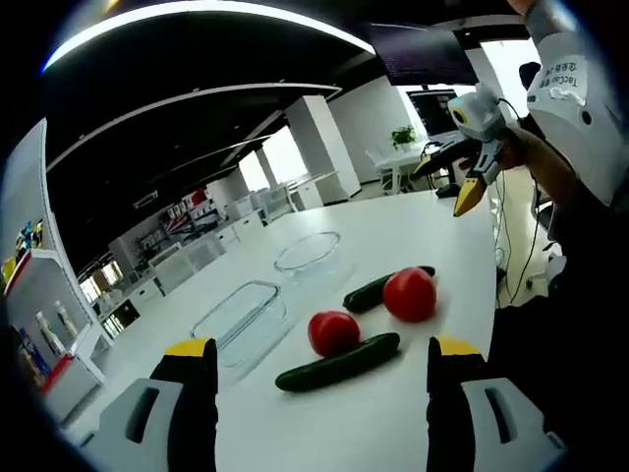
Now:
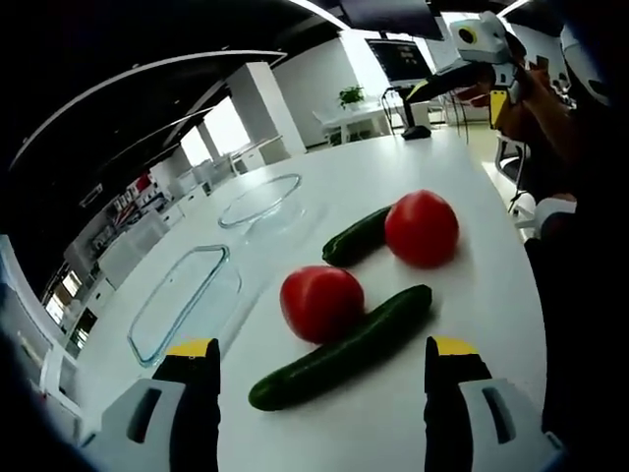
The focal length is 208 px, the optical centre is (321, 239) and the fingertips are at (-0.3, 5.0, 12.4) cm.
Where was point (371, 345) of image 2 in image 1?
[352, 363]
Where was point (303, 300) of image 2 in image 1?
[320, 330]
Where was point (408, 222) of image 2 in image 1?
[398, 290]
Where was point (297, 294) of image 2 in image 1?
[317, 326]
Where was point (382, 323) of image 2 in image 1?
[362, 350]
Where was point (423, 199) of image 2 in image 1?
[412, 275]
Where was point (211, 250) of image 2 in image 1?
[267, 285]
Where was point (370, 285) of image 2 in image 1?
[366, 327]
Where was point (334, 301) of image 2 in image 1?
[338, 333]
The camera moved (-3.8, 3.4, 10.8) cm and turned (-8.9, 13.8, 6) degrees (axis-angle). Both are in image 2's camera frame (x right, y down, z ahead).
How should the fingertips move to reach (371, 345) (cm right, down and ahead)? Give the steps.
In image 1: (352, 363)
Lens distortion: too large to triangulate
Depth by eye ≈ 13.0 cm
Right of the camera ≈ 3.5 cm
Down from the camera ≈ 7.5 cm
Offset = (right, down, depth) - fingertips = (3.5, 7.5, 13.0) - (-0.3, 5.0, 12.4) = (3.8, 2.5, 0.6) cm
Is that point where the fingertips would close? no
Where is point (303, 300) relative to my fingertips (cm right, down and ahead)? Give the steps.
In image 1: (320, 330)
Lens distortion: too large to triangulate
Depth by eye ≈ 14.7 cm
Right of the camera ≈ -1.4 cm
Down from the camera ≈ 4.5 cm
Offset = (right, down, depth) - fingertips = (-1.4, 4.5, 14.7) - (-0.3, 5.0, 12.4) = (-1.1, -0.5, 2.3) cm
Is that point where the fingertips would close? no
